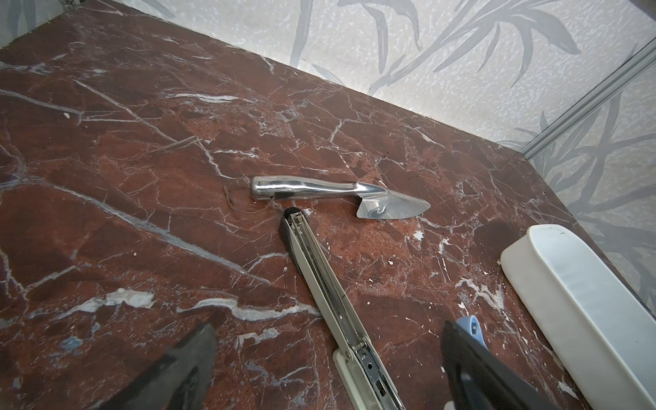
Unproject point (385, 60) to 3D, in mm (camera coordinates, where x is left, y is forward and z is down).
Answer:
(-141, 551, -319)

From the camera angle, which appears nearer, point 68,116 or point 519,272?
point 68,116

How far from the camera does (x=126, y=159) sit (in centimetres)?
24.7

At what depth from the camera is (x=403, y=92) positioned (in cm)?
61.0

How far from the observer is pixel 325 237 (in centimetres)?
28.3

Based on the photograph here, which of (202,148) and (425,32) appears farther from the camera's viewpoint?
(425,32)

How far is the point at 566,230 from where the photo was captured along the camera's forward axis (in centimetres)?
38.5

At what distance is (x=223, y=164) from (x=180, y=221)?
8.8cm

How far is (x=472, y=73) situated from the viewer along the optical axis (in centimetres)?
59.2

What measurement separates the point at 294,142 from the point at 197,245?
204 mm

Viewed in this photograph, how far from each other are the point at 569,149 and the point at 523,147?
0.367 ft

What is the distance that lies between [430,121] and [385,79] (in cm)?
15.8

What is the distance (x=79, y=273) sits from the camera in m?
0.18

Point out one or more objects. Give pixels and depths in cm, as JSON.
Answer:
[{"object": "shiny metal trowel", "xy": [338, 194], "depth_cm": 30.0}, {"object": "long grey stapler", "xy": [330, 281], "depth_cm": 22.6}]

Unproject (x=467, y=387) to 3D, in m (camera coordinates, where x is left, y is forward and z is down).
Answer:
(-0.049, 0.079, 0.059)

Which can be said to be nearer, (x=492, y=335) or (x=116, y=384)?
(x=116, y=384)

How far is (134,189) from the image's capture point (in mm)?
233

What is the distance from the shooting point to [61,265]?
179 millimetres
